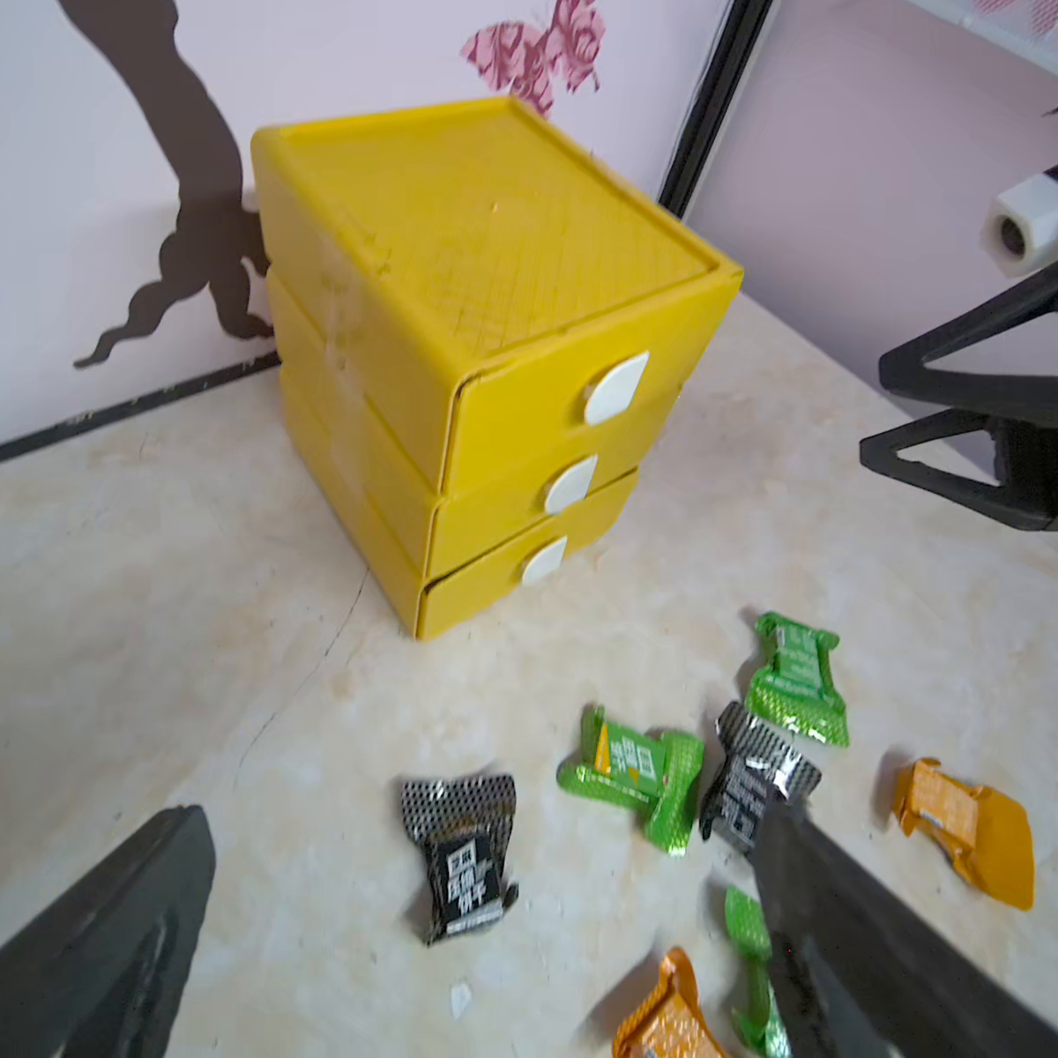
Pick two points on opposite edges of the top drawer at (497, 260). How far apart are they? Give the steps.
Physical size ≈ 21.5 cm
Edge pixels: (388, 114), (613, 415)
Size in the image = √((613 − 388)² + (415 − 114)²) = 376 px
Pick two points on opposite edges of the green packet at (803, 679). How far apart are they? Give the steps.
Physical size ≈ 7.4 cm
Edge pixels: (797, 732), (810, 628)
Size in the image = √((810 − 797)² + (732 − 628)²) = 105 px
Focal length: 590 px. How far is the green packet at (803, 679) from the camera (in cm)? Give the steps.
Distance from the camera = focal length × physical size / size in the image = 590 × 7.4 / 105 = 41.6 cm
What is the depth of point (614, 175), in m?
0.347
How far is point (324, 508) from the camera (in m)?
0.452
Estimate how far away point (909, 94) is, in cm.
60.5
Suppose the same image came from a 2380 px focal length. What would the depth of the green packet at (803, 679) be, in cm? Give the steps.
Distance from the camera = focal length × physical size / size in the image = 2380 × 7.4 / 105 = 167.7 cm
